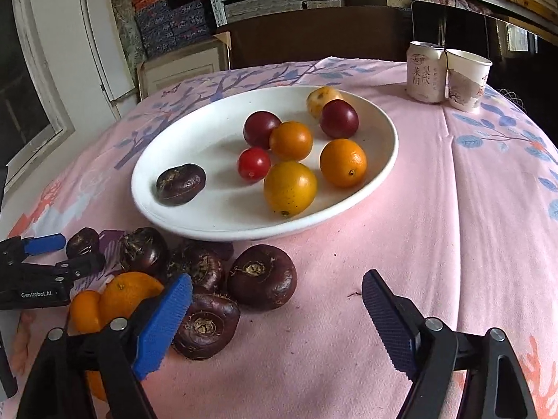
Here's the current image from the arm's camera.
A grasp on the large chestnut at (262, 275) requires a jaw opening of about 4 cm.
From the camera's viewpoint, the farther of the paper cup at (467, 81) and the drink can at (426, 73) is the drink can.
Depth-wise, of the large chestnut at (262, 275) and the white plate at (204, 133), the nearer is the large chestnut.
